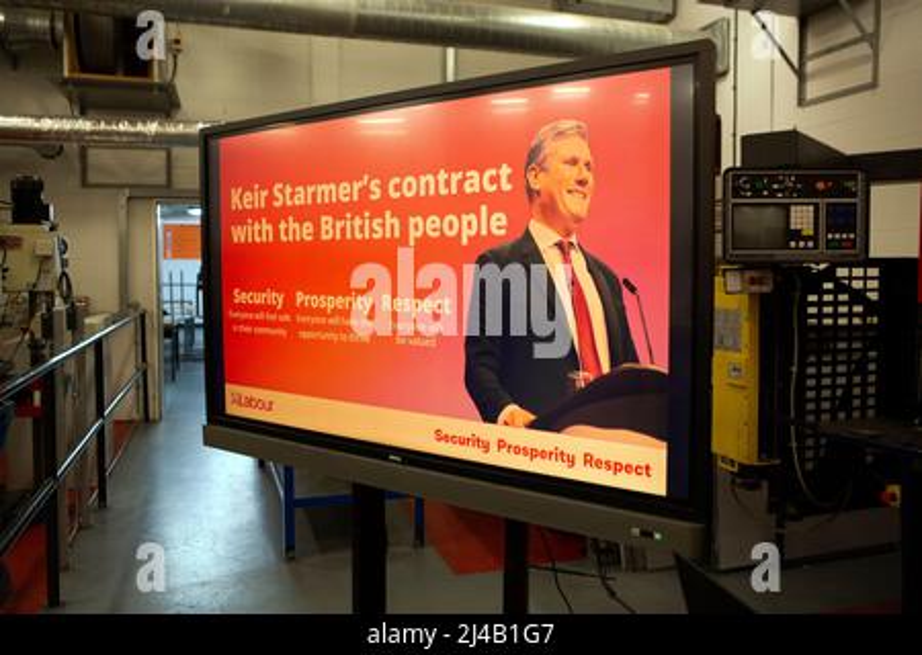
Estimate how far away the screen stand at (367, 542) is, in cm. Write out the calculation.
Opposite edges: (368, 485), (368, 615)
True size ≈ 25.8 cm
Size in the image = 615 − 485 = 130 px
Focal length ≈ 670 px
Distance = focal length × true size ÷ size in the image = 670 × 25.8 ÷ 130 = 133.0 cm
